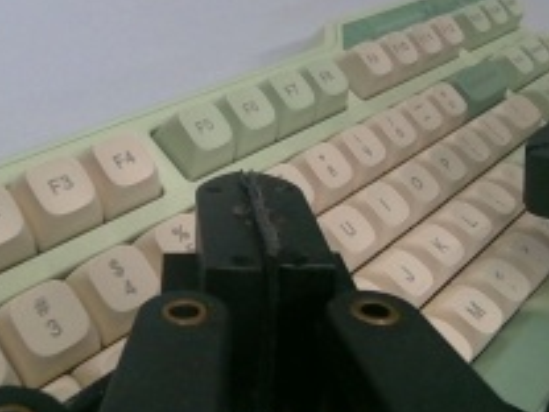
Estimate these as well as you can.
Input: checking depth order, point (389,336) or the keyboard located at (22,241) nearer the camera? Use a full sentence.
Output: Measured from the camera, the closer of point (389,336) and the keyboard located at (22,241) is point (389,336).
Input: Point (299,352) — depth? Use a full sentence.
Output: The distance between the camera and point (299,352) comes out to 79mm.
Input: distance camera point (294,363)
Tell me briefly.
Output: The image puts point (294,363) at a depth of 80mm.
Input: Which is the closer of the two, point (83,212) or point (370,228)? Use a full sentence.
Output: In the comparison between point (83,212) and point (370,228), the closer to the camera is point (83,212).
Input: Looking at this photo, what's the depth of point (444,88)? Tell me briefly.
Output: Measured from the camera, point (444,88) is 224mm away.
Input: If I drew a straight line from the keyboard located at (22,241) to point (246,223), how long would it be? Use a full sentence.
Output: The keyboard located at (22,241) and point (246,223) sit about 59mm from each other.
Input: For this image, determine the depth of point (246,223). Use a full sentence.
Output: From where the picture was taken, point (246,223) is about 87mm away.
